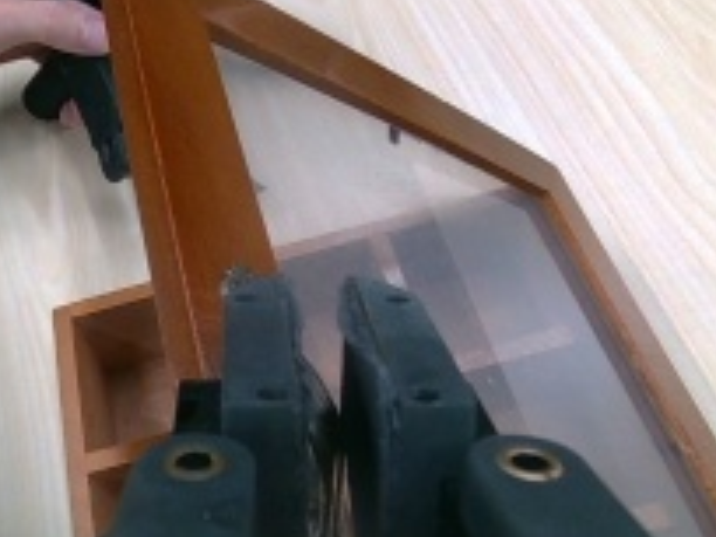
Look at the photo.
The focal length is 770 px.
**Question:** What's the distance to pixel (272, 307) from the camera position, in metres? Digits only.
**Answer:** 0.098

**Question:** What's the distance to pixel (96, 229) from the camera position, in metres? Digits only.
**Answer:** 0.366

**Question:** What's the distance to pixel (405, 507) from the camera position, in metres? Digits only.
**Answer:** 0.081

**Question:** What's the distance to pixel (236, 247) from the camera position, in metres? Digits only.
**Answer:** 0.160

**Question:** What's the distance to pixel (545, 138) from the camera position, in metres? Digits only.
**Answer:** 0.394

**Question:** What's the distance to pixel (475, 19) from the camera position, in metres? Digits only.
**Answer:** 0.442

